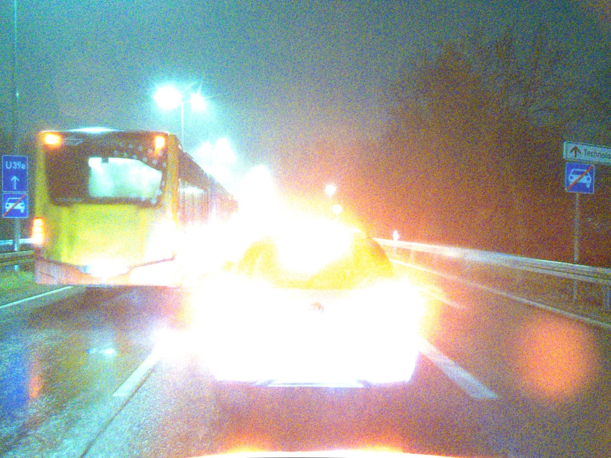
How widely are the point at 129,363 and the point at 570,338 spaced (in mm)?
7024

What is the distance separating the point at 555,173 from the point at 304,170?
1015 cm

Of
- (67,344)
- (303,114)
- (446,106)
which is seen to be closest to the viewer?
(303,114)

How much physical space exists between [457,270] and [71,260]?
1363 centimetres

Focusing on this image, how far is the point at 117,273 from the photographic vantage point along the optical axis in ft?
34.9

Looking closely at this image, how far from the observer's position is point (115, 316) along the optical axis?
398 inches

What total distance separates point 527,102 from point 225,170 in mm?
21007

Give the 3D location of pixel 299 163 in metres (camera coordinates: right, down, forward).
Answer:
(-0.04, -0.48, 4.74)

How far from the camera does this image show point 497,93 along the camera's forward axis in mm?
27695

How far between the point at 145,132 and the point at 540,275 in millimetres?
11570

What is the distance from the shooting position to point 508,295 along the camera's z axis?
14.0 m

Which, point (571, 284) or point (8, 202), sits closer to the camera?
point (571, 284)

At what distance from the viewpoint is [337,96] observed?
4861 mm

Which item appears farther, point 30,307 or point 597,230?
point 597,230

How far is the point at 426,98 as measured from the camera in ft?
89.0

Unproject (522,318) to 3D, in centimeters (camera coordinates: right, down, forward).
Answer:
(364, 144, 1042)

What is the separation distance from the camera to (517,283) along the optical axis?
15688 mm

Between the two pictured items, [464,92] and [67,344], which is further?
[464,92]

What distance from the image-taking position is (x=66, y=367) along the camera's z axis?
414 inches

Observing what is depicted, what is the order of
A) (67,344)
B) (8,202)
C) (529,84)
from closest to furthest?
1. (67,344)
2. (8,202)
3. (529,84)

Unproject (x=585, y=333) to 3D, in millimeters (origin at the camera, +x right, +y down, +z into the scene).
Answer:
(4172, 1477, 9279)

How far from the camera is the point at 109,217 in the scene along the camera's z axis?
10620 mm

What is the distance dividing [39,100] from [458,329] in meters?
12.0
